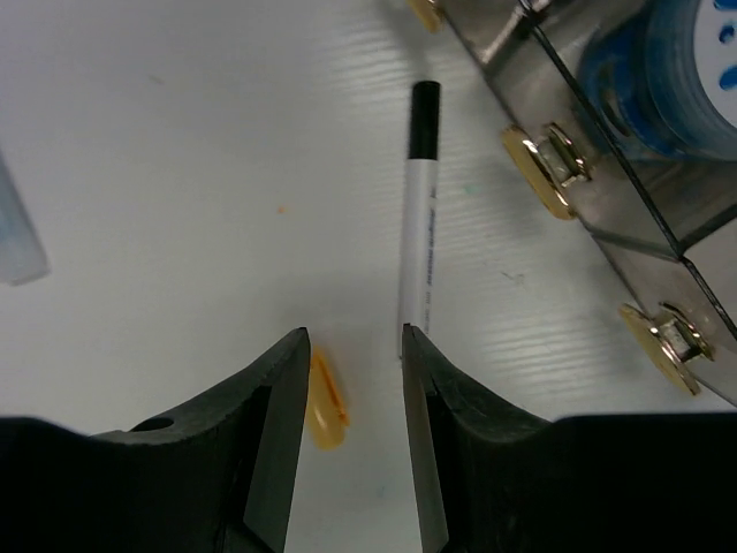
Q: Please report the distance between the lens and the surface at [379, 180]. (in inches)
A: Close to 7.7 in.
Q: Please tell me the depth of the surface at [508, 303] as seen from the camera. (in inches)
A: The depth is 8.0 in.
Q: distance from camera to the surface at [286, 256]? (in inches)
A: Depth: 8.1 in.
